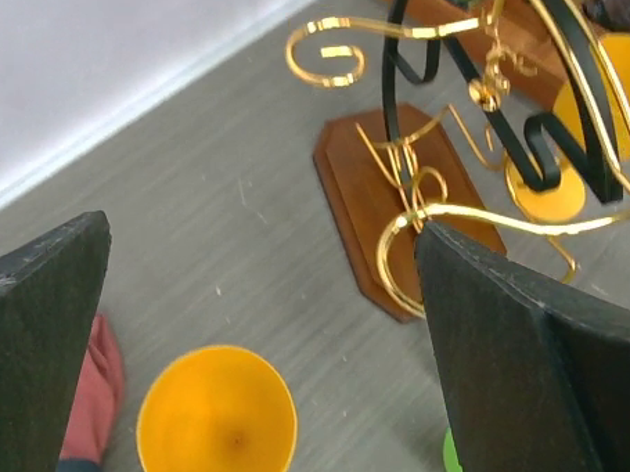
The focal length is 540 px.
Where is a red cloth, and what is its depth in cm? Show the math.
Position in the image: (100, 382)
Edges: (83, 458), (113, 336)
Size in pixels = √((113 - 83)² + (458 - 336)²) = 126 px
Real size ≈ 9.6 cm
Depth = focal length · real size / size in pixels = 540 · 9.6 / 126 = 41.1 cm
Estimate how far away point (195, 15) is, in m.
0.591
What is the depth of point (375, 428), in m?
0.427
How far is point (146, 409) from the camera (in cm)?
29.1
